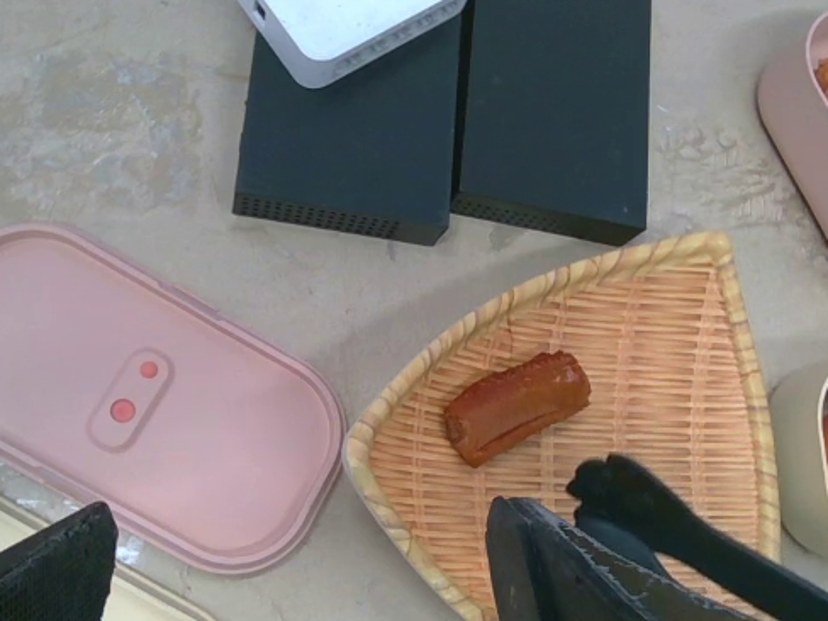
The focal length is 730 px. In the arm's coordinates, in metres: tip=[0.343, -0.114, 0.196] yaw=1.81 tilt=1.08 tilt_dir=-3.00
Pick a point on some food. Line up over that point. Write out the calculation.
Food: pixel (523, 399)
Spot straight below the gripper: (259, 537)
Offset right in the picture: about 0.111 m
Offset up in the picture: about 0.059 m
Picture right, in the arm's axes = (cos(yaw), sin(yaw)) = (cos(1.81), sin(1.81)) = (-0.237, 0.972)
Picture up, in the arm's axes = (-sin(yaw), cos(yaw)) = (-0.972, -0.237)
Move = offset right * picture right + offset up * picture up = 0.111 * (-0.237, 0.972) + 0.059 * (-0.972, -0.237) = (-0.084, 0.094) m
Target = tip + move = (0.343, -0.114) + (-0.084, 0.094) = (0.259, -0.020) m
Distance to move = sqrt((-0.084)^2 + 0.094^2) = 0.126 m
Already lined up (within 0.02 m)? 0.126 >= 0.02, so no
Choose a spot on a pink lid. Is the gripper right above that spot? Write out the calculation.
Pink lid: pixel (78, 367)
Spot straight below the gripper: (259, 537)
Offset right in the picture: about -0.081 m
Offset up in the picture: about 0.070 m
Picture right, in the arm's axes = (cos(yaw), sin(yaw)) = (cos(1.81), sin(1.81)) = (-0.237, 0.972)
Picture up, in the arm's axes = (-sin(yaw), cos(yaw)) = (-0.972, -0.237)
Move = offset right * picture right + offset up * picture up = -0.081 * (-0.237, 0.972) + 0.070 * (-0.972, -0.237) = (-0.049, -0.095) m
Target = tip + move = (0.343, -0.114) + (-0.049, -0.095) = (0.294, -0.209) m
Distance to move = sqrt((-0.049)^2 + (-0.095)^2) = 0.107 m
Lined up (within 0.02 m)? 0.107 >= 0.02, so no
